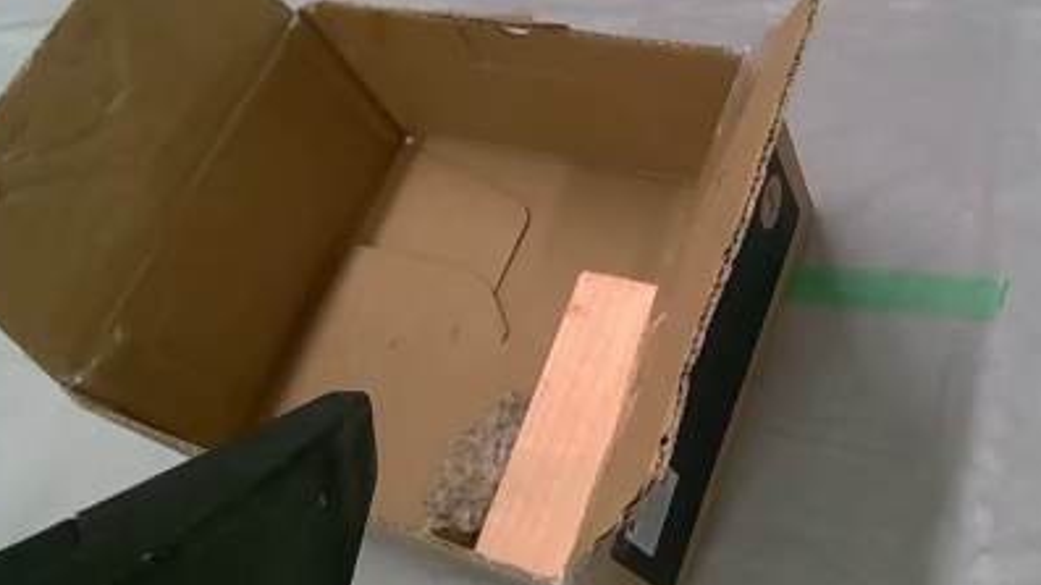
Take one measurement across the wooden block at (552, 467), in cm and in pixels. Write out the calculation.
Actual size ~ 11.9 cm
Edge pixels: (517, 569), (618, 279)
Size in pixels = sqrt((618 - 517)**2 + (569 - 279)**2) = 307 px
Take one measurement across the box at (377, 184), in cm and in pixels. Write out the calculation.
Actual size ~ 30.1 cm
Edge pixels: (28, 62), (763, 319)
Size in pixels = sqrt((763 - 28)**2 + (319 - 62)**2) = 779 px
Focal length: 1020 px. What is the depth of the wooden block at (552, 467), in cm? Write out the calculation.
Distance from the camera = focal length * actual size / size in pixels = 1020 * 11.9 / 307 = 39.5 cm
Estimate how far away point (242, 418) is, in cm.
48.2
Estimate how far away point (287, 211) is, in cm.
48.6
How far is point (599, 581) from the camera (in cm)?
32.5
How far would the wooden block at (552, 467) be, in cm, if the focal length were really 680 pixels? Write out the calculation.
Distance from the camera = focal length * actual size / size in pixels = 680 * 11.9 / 307 = 26.4 cm
